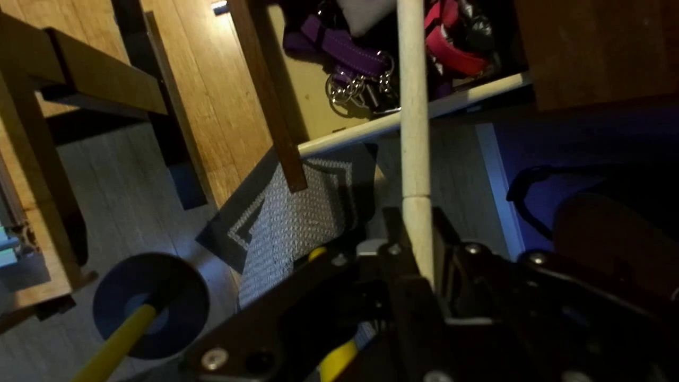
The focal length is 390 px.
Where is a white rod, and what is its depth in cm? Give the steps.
Position in the image: (416, 171)
Endpoints: (401, 143), (429, 142)
Apparent size = sqrt((429 - 401)^2 + (143 - 142)^2) = 28 px
Physical size: about 1.1 cm
Distance from the camera = focal length * physical size / apparent size = 390 * 1.1 / 28 = 15.3 cm
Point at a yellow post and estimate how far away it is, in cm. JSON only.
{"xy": [104, 365], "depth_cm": 90.4}
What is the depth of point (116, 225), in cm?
125.3
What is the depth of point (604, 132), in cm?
76.0
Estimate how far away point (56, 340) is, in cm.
128.4
